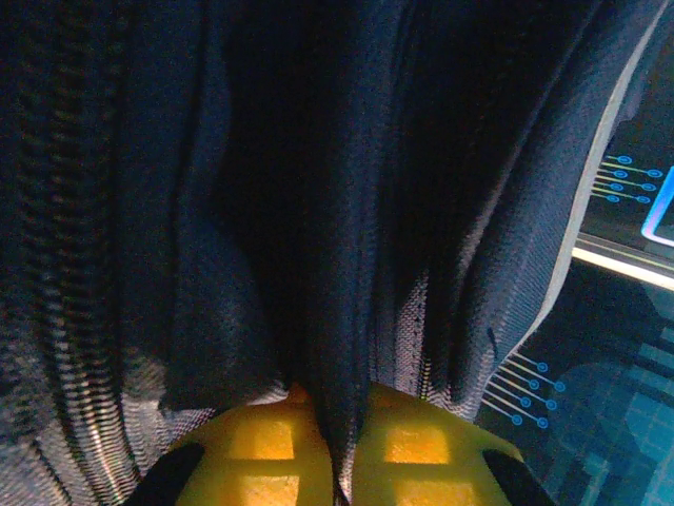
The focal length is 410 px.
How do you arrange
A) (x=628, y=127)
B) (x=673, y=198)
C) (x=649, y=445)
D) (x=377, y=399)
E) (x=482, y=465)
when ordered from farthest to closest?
1. (x=649, y=445)
2. (x=673, y=198)
3. (x=628, y=127)
4. (x=377, y=399)
5. (x=482, y=465)

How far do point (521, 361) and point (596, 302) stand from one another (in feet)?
0.59

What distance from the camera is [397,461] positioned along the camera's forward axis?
61 mm

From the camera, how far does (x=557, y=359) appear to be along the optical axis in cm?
77.2

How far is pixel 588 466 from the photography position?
69.8 centimetres

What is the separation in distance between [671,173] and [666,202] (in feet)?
0.25

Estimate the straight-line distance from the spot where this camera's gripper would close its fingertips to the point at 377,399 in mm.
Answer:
16

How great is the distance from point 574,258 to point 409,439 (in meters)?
0.89

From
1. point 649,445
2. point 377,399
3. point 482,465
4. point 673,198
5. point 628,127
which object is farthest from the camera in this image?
point 649,445

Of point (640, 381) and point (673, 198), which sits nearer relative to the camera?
point (673, 198)

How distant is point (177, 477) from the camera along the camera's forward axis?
0.183 feet

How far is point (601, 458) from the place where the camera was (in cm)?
69.4

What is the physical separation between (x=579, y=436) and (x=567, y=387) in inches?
3.31

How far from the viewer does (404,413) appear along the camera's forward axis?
72mm

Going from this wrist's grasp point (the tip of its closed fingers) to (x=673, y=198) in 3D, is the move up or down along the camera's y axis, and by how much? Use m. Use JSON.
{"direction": "up", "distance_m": 0.112}

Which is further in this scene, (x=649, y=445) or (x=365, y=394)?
(x=649, y=445)

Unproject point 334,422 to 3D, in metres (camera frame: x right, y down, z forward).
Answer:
(0.000, 0.028, 0.068)

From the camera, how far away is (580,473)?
0.70 m

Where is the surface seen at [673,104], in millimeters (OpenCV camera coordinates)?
(378, -166, 456)

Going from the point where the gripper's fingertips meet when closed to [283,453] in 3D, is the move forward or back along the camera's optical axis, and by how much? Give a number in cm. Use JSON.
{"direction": "back", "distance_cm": 3.0}

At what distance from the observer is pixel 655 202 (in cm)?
61.4

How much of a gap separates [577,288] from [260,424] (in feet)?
2.89

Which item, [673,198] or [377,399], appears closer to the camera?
[377,399]

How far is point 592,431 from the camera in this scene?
71.3cm

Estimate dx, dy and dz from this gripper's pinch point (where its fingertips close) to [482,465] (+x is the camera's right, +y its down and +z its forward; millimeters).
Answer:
(20, -4, -35)

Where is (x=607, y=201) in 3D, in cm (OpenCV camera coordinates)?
(44.9, -8.4, 67.5)
